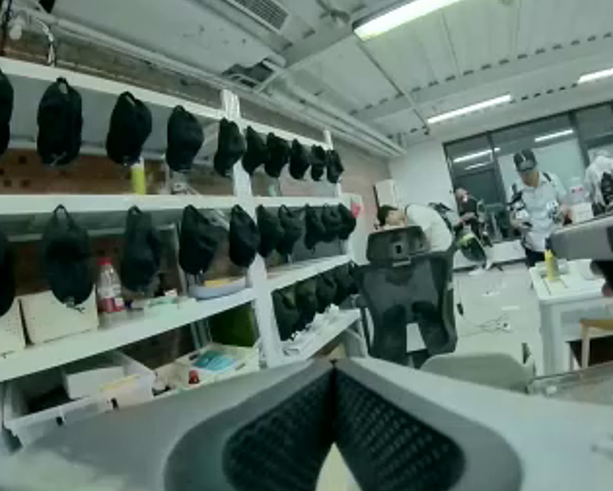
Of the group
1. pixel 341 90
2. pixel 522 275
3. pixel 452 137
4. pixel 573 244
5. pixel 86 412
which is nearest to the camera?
pixel 573 244

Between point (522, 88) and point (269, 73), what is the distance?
3924 mm

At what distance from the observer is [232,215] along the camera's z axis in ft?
4.126

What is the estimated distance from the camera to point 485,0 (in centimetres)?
172.6

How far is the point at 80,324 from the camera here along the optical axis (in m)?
0.829

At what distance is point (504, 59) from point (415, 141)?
2.178 meters

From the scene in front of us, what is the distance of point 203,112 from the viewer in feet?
3.928

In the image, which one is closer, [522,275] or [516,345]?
[516,345]

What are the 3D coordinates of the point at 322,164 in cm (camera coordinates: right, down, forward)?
(10.1, -53.2, 187.7)

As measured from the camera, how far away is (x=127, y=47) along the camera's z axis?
4.536ft

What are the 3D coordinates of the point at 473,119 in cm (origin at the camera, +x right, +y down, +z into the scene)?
(285.8, -209.8, 426.3)

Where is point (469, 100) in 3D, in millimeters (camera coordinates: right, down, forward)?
(2401, -2091, 3606)

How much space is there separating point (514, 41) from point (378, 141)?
2279mm

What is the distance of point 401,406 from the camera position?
74 mm

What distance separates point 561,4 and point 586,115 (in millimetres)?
2865

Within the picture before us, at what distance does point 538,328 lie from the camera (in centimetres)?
215.5

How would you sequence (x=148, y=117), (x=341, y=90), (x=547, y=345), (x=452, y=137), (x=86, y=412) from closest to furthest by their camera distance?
(x=86, y=412) → (x=148, y=117) → (x=547, y=345) → (x=341, y=90) → (x=452, y=137)

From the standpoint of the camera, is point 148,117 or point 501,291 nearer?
point 148,117

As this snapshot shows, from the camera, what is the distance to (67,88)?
69.1 cm

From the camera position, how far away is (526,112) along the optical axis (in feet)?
12.508

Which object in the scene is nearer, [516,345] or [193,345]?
[193,345]

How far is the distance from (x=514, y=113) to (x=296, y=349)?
16.499 feet

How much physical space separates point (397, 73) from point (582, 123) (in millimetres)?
3585
